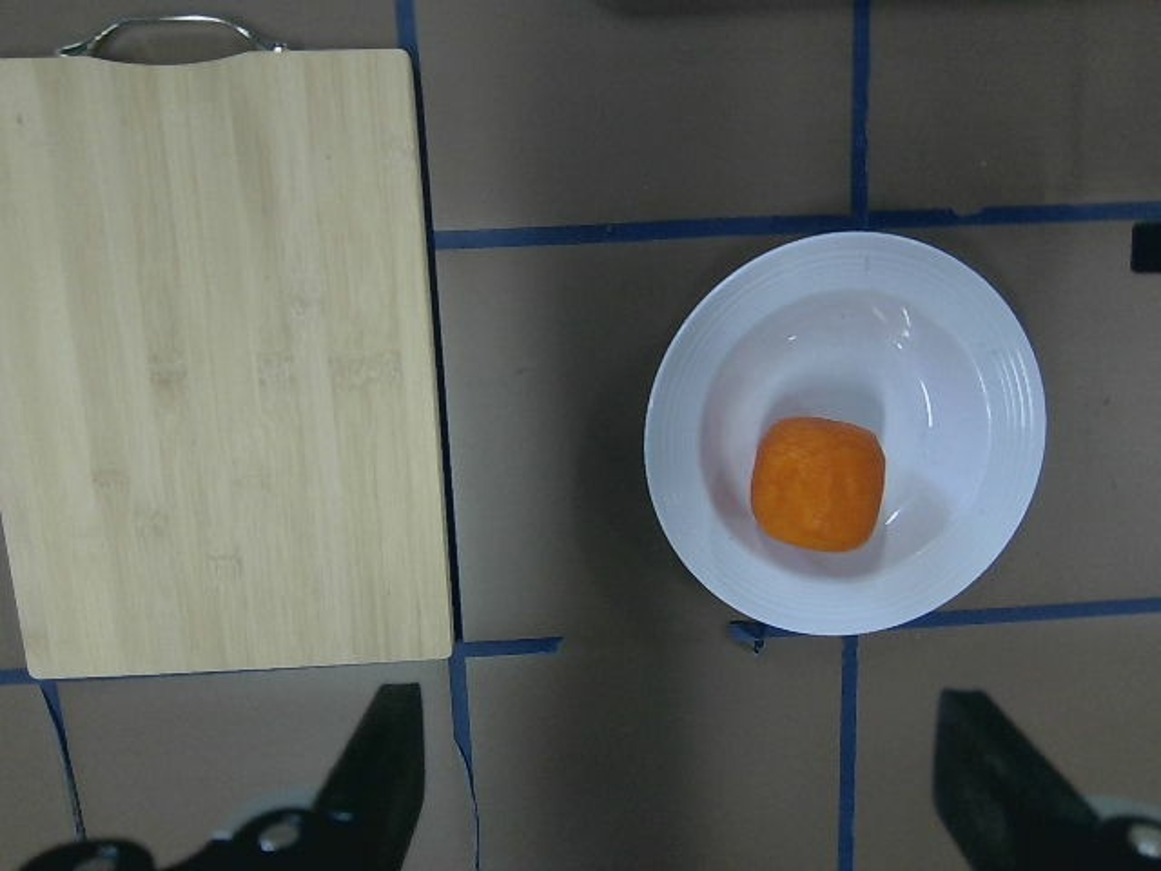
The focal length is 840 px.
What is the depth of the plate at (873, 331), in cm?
46.7
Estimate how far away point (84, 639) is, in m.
0.478
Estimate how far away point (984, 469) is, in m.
0.474
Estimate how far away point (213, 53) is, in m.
0.430
